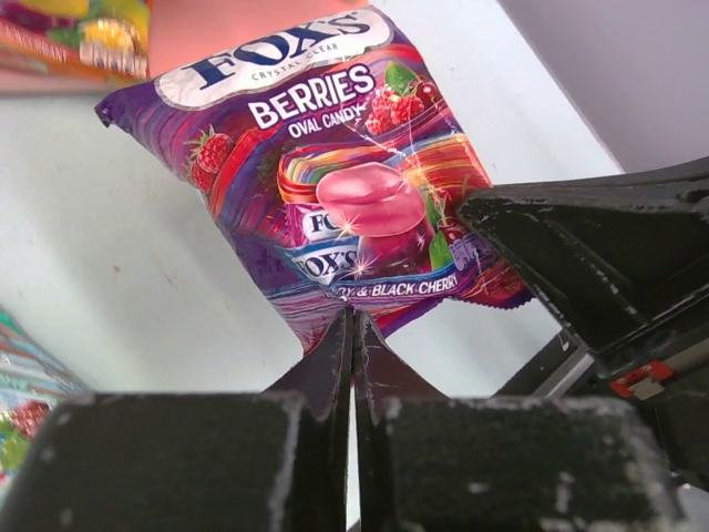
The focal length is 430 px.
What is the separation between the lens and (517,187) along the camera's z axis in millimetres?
170

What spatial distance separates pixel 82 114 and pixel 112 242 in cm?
10.6

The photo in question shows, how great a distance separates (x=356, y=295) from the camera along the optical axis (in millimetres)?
155

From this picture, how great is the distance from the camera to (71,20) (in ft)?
0.942

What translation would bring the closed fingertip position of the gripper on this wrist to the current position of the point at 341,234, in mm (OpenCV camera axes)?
(-3, -27, 6)

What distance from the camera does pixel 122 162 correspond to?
13.07 inches

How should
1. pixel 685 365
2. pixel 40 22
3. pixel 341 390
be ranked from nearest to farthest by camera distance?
pixel 341 390 < pixel 685 365 < pixel 40 22

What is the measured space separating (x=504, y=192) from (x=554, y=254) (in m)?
0.031

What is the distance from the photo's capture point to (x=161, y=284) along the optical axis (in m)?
0.316

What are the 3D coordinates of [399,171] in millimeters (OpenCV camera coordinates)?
(17, -34, 166)

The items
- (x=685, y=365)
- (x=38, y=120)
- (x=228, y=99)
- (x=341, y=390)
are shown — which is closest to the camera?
(x=341, y=390)

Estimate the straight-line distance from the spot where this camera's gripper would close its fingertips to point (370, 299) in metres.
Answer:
0.012

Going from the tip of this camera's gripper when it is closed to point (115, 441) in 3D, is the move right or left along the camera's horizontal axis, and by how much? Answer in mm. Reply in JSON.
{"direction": "left", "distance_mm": 16}

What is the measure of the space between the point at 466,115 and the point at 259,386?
340 millimetres

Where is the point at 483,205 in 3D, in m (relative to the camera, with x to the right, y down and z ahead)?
(0.051, -0.022, 0.170)

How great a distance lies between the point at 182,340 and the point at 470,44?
1.434 ft

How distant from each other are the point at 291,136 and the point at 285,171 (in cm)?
1.4

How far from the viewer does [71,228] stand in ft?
1.008

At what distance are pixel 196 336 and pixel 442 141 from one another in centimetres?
22.8

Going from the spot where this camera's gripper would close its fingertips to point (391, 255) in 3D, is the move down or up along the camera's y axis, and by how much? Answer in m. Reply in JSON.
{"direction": "up", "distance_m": 0.020}

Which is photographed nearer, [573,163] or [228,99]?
[228,99]

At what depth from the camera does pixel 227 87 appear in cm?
16.5

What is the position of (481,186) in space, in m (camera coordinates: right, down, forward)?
(0.052, -0.030, 0.179)

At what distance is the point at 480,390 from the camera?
376 millimetres

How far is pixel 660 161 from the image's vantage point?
532 millimetres

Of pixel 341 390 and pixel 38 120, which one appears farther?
pixel 38 120

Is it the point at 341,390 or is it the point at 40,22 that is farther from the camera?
the point at 40,22
